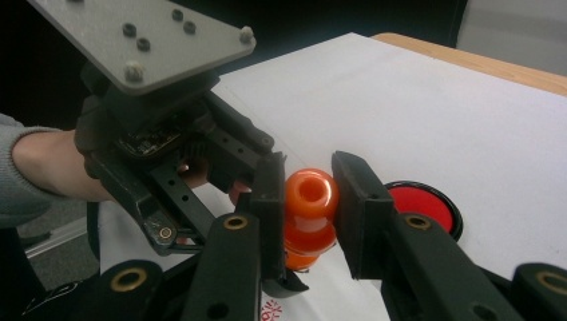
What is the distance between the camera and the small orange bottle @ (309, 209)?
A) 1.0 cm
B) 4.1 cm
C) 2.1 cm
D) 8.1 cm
D)
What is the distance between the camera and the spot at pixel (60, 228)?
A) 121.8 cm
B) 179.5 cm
A)
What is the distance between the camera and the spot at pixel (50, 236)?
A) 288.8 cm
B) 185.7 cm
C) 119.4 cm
C)
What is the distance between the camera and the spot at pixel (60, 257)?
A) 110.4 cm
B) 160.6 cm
A)
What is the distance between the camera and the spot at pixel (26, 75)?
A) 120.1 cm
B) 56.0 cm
B)
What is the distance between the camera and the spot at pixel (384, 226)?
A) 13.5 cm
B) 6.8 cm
B)
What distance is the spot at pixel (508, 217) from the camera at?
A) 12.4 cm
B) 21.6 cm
B)
